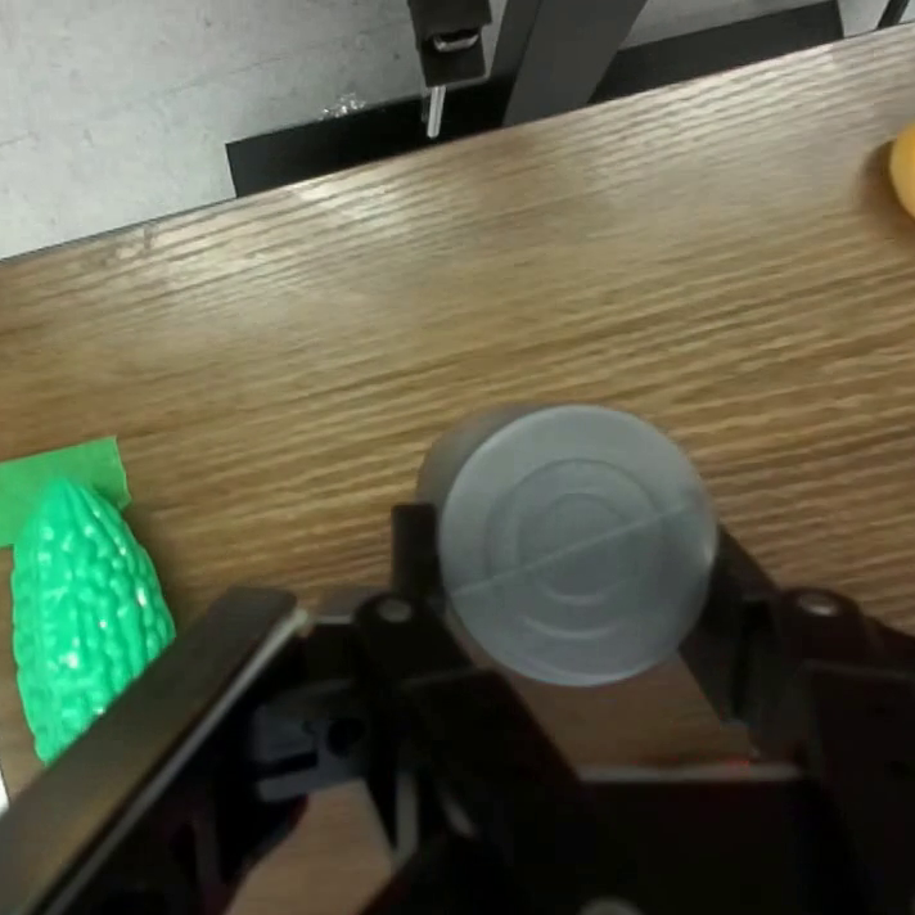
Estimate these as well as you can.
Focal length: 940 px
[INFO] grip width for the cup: 4 cm
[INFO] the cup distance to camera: 15 cm
